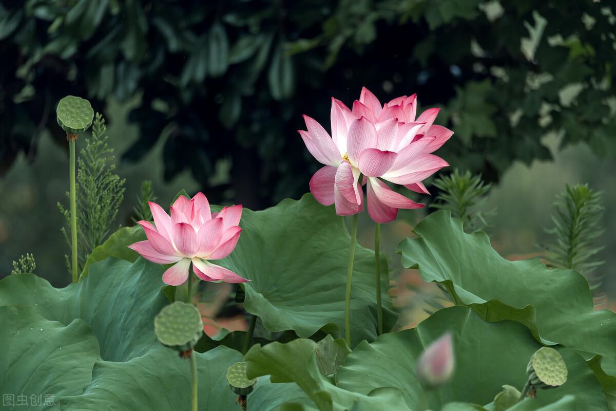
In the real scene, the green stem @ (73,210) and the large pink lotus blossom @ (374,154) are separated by 0.6 m, point to point.
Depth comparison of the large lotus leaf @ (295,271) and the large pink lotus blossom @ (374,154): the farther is the large lotus leaf.
